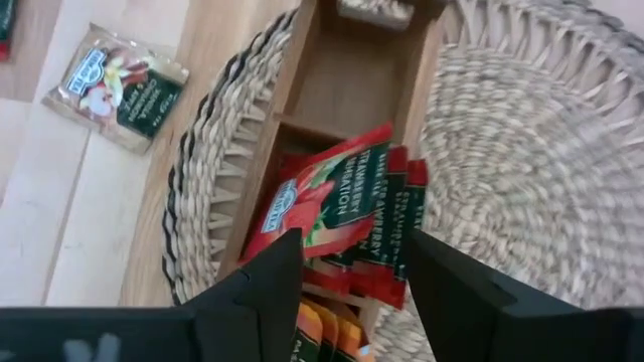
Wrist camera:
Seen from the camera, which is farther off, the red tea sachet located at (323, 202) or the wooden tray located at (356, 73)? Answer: the wooden tray
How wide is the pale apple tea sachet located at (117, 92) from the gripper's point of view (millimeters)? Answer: approx. 72 mm
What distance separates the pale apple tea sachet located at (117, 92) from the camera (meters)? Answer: approx. 0.213 m
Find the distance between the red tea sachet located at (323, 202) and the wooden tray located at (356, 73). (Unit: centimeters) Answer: approx. 11.1 cm
